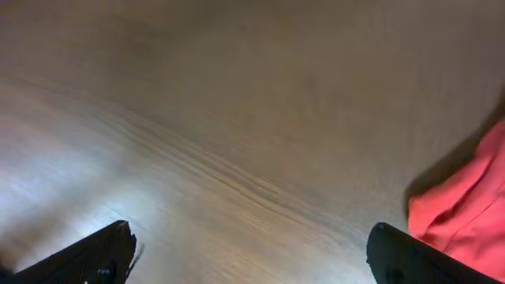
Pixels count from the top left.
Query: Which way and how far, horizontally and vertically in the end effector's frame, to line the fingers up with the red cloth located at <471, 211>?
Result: Right by 19.9cm, down by 8.2cm.
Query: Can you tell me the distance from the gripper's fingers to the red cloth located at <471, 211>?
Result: About 24.2cm.
